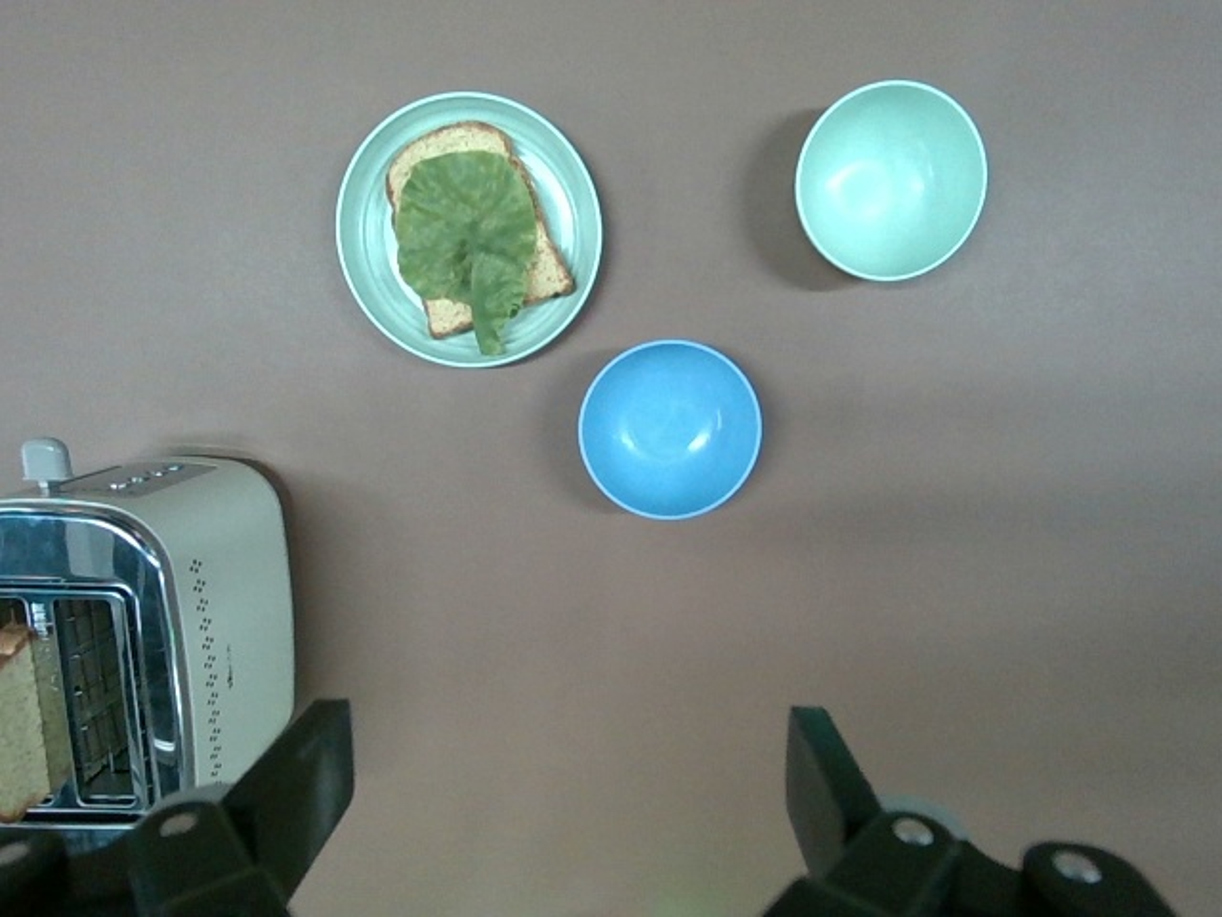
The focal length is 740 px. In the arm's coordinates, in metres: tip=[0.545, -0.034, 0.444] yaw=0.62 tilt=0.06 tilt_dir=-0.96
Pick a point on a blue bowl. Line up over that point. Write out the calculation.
Blue bowl: at (669, 425)
Going straight down, the gripper lands at: (604, 470)
Error right in the picture ≈ 0.052 m
Error up in the picture ≈ 0.030 m
Picture right, in the arm's axes = (cos(yaw), sin(yaw)) = (cos(0.62), sin(0.62)) = (0.814, 0.581)
Picture up, in the arm's axes = (-sin(yaw), cos(yaw)) = (-0.581, 0.814)
Move = error right × picture right + error up × picture up = 0.052 × (0.814, 0.581) + 0.030 × (-0.581, 0.814) = (0.025, 0.055) m
Goal = tip + move = (0.545, -0.034) + (0.025, 0.055) = (0.570, 0.021) m
Distance to move = √(0.025² + 0.055²) = 0.060 m
Already lined up (within 0.02 m)? 0.060 ≥ 0.02, so no
